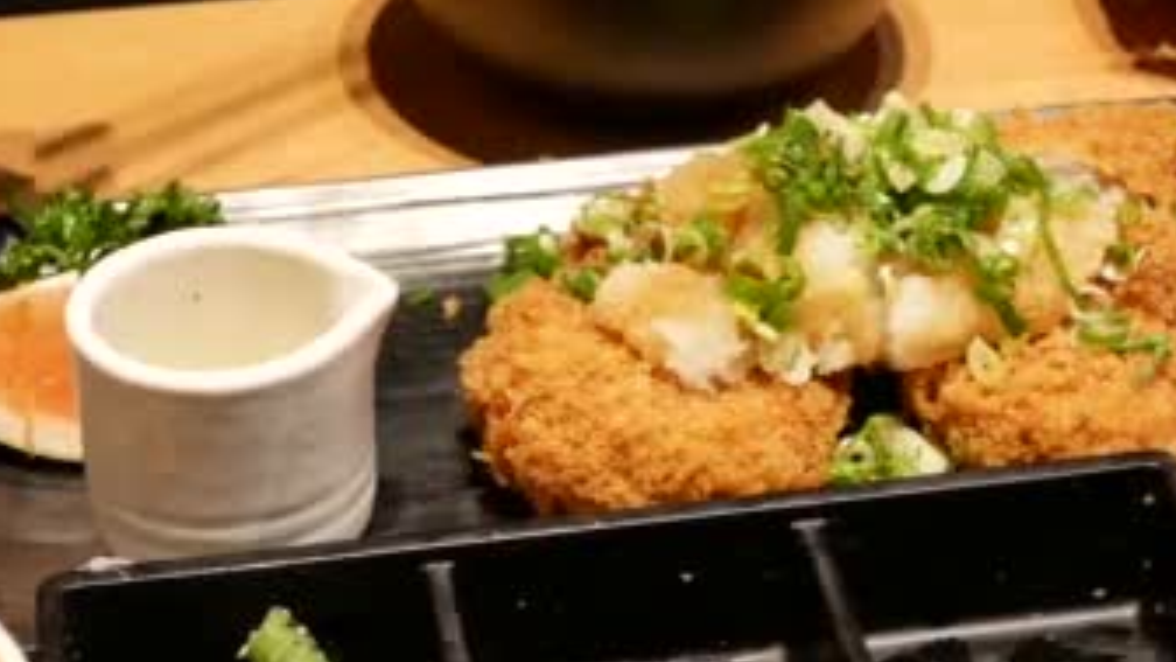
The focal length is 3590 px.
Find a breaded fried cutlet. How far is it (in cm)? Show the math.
Pixel: (631, 418)
Edges: (463, 380), (831, 460)
Size in the image = √((831 - 463)² + (460 - 380)²) = 377 px
Actual size ≈ 7.3 cm
Depth = focal length × actual size / size in the image = 3590 × 7.3 / 377 = 69.5 cm
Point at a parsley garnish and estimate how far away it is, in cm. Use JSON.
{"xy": [89, 229], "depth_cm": 76.3}
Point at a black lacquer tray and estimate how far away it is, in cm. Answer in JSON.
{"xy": [425, 418], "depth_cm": 73.9}
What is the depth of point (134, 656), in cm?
64.9
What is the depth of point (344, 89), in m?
0.857
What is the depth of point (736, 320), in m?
0.707
